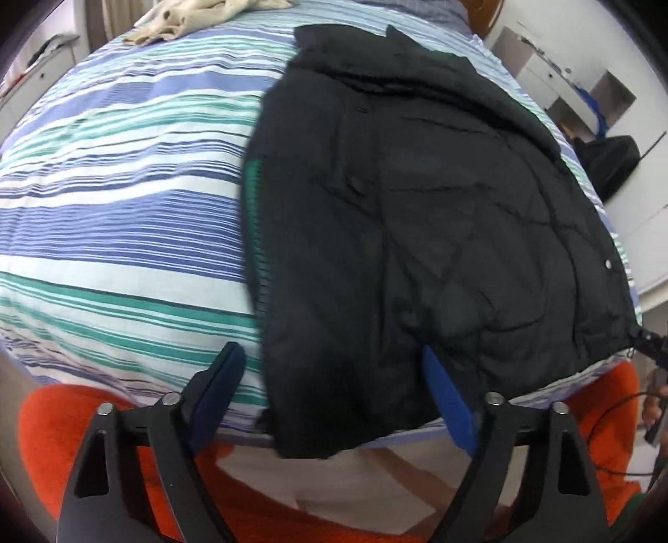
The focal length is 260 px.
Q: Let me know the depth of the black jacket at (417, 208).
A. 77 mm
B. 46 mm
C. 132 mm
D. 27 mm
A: C.
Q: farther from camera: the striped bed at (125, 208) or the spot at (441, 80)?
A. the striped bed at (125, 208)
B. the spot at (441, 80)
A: B.
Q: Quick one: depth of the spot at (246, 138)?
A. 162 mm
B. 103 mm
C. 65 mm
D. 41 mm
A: A.
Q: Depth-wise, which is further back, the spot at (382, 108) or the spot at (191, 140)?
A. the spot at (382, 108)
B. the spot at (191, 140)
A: A.
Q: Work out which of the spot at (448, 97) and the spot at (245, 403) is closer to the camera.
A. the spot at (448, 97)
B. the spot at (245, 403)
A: B.
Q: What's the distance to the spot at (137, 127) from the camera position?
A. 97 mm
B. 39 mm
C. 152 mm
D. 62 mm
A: C.
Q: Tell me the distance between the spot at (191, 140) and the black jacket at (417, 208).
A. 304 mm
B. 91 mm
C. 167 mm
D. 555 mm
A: C.
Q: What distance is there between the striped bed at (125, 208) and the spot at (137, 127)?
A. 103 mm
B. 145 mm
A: A.
